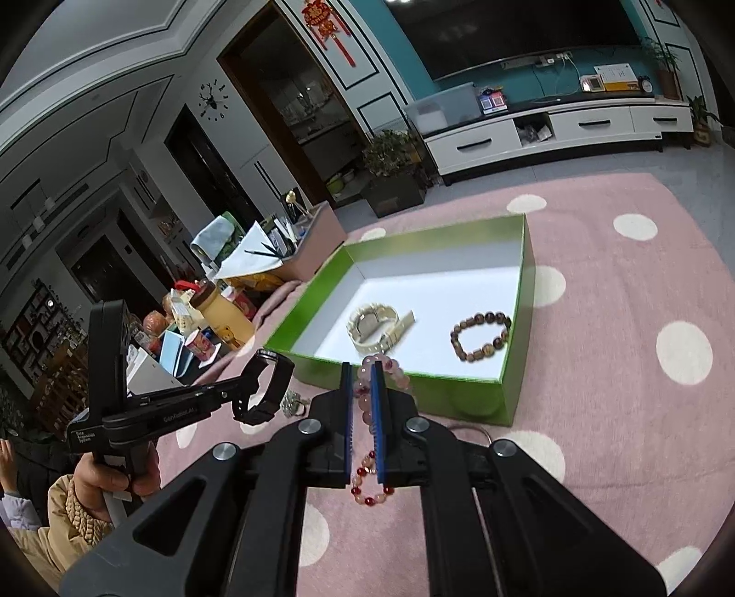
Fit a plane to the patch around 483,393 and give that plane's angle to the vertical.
Around 0 deg.
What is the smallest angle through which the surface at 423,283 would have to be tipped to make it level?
Around 1 deg.
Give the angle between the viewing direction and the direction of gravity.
Around 58 deg.
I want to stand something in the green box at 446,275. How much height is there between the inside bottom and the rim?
Around 73 millimetres.
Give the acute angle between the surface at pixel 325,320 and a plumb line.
Around 3 deg.
